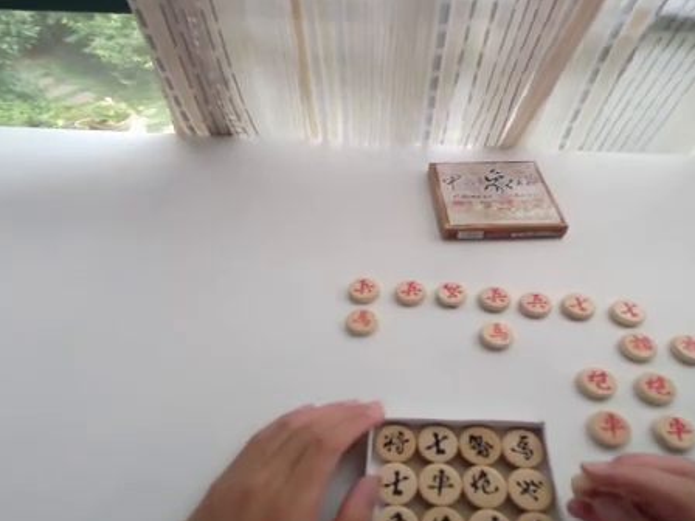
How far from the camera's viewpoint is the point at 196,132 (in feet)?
1.859

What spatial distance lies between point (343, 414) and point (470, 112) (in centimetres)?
39.9

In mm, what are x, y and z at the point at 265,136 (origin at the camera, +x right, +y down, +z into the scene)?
(-102, -205, 569)

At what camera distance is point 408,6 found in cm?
35.5

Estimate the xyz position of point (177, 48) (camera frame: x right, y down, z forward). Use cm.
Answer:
(-16.7, -27.3, 42.6)

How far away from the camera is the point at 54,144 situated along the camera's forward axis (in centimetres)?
54.1

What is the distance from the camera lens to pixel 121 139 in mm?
554

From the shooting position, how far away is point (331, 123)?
530 millimetres

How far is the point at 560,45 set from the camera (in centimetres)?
38.2

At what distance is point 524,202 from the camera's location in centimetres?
46.3

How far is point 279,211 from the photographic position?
1.971 feet

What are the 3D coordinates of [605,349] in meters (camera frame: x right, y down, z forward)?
(0.197, 0.084, 0.394)

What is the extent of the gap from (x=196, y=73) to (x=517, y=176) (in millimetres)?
363

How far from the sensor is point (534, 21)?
14.04 inches
